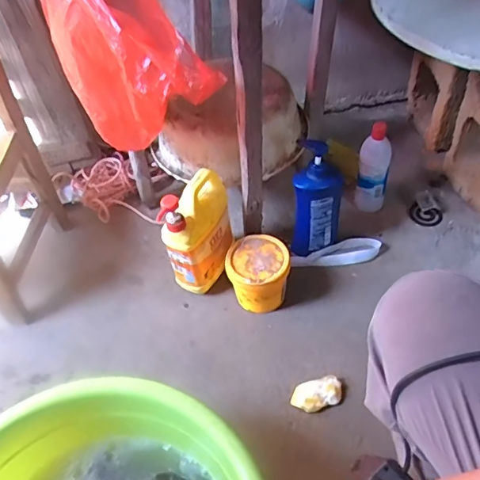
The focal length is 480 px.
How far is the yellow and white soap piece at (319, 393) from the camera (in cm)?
76.9
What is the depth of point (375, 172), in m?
0.92
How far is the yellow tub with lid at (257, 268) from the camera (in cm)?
87.9
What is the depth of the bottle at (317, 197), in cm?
87.7
